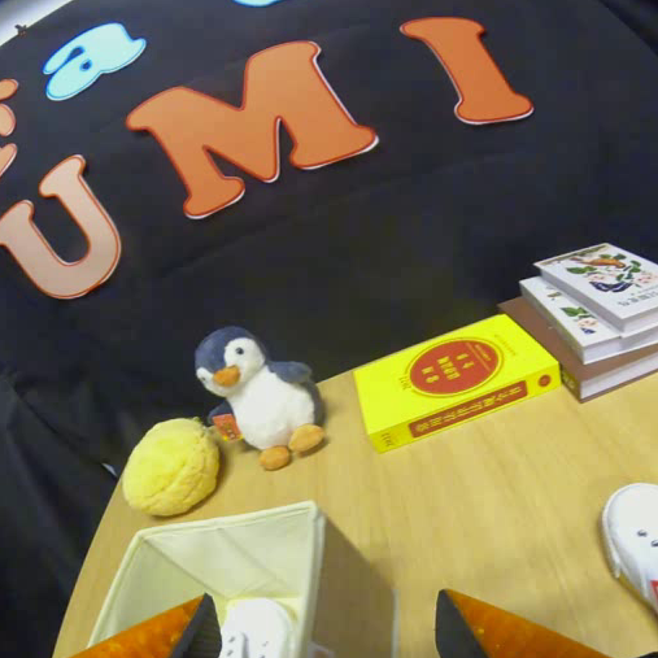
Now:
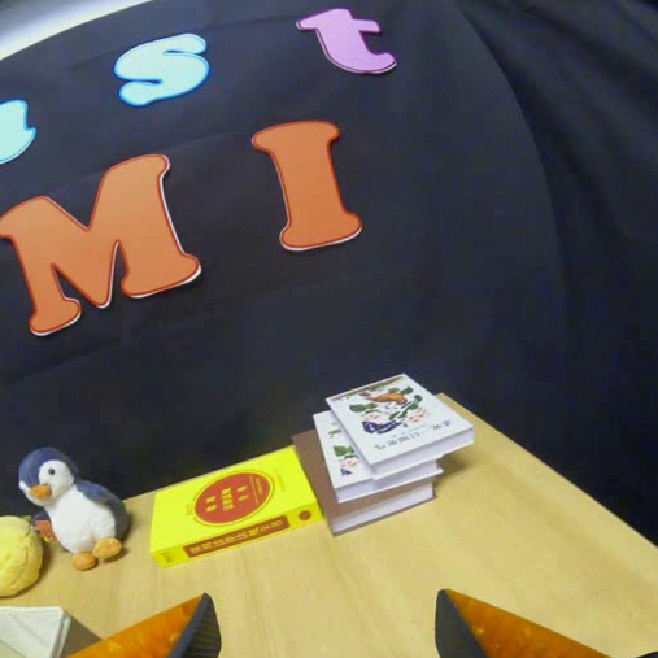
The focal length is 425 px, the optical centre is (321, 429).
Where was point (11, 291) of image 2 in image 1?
[154, 181]
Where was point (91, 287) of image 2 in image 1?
[254, 163]
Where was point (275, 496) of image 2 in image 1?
[506, 361]
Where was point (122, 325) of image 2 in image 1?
[291, 200]
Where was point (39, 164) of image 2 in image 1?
[160, 65]
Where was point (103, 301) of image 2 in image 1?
[270, 176]
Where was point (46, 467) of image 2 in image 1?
[232, 347]
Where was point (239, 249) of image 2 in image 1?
[406, 127]
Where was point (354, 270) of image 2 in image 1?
[531, 147]
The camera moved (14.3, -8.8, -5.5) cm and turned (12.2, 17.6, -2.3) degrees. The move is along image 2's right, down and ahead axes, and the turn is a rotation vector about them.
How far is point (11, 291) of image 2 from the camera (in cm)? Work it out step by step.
In image 1: (154, 181)
Lens distortion: too large to triangulate
Estimated depth ≈ 61.9 cm
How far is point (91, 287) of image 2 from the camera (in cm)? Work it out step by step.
In image 1: (254, 163)
Lens distortion: too large to triangulate
Estimated depth ≈ 65.9 cm
